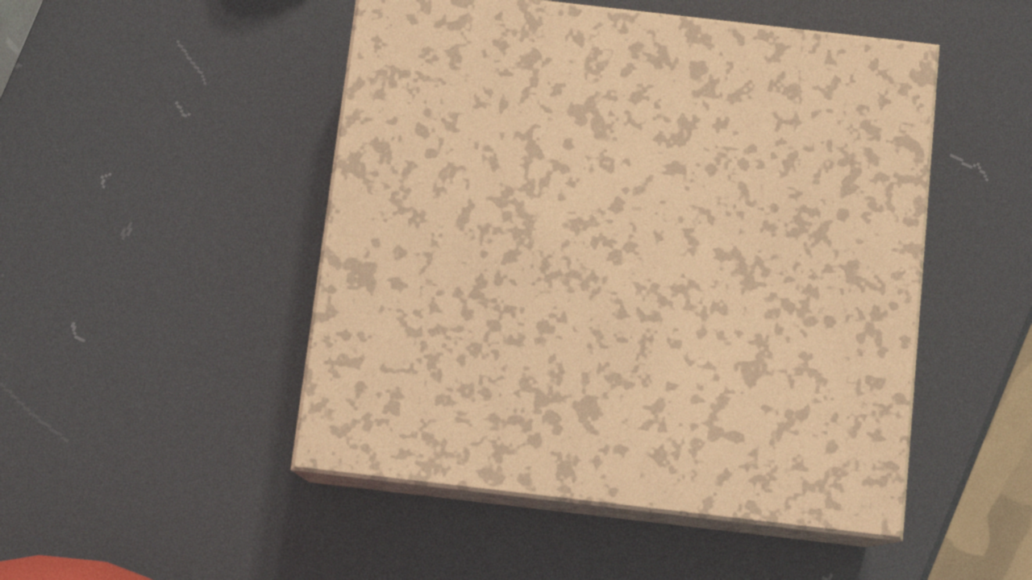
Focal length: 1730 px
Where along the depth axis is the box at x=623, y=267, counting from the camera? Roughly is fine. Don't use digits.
thirty-five centimetres
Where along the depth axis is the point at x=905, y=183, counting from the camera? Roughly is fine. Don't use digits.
thirty-six centimetres
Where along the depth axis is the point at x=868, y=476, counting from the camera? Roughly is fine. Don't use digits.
thirty-five centimetres
